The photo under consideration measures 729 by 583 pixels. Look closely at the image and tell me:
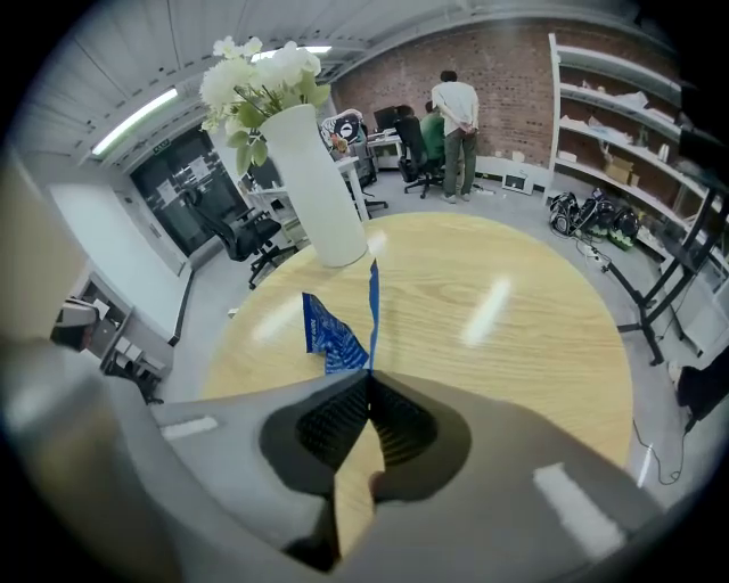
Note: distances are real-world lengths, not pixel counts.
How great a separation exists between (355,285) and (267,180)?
1.49 m

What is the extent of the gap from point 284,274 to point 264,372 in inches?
7.66

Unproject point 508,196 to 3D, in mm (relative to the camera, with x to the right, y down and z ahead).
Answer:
(1840, -1155, 1738)

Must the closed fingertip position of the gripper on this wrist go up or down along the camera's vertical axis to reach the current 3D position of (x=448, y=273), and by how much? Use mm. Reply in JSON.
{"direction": "up", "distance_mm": 67}

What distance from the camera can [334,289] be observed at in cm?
25.2

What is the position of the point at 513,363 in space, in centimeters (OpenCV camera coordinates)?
(13.4, 7.4, 12.2)

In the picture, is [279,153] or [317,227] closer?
[279,153]

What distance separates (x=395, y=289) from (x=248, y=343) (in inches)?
9.17

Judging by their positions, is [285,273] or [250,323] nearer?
[250,323]

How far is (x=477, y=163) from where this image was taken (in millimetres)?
2165

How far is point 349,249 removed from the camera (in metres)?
0.27

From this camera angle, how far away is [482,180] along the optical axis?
7.262 feet

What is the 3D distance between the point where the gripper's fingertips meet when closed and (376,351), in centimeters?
6.9

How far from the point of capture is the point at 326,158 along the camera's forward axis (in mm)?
190

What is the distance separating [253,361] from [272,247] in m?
2.25

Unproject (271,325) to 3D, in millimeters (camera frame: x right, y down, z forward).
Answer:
(-147, 62, 235)

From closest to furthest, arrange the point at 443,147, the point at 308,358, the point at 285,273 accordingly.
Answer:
1. the point at 308,358
2. the point at 285,273
3. the point at 443,147

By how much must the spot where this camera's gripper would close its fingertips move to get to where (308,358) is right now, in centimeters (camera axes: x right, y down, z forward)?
(-6.4, 3.3, 7.7)

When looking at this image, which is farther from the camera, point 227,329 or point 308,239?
point 308,239

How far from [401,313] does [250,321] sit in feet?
0.82

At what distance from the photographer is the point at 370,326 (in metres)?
0.19

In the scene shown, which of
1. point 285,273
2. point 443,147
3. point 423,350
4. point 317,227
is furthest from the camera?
point 443,147

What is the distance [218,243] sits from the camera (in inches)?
119.46

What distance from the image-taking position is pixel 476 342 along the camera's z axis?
14.9cm

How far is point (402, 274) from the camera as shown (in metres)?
0.24

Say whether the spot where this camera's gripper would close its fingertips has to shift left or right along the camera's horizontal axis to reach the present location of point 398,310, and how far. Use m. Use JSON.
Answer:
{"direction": "right", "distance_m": 0.042}

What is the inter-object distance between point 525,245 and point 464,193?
7.151ft
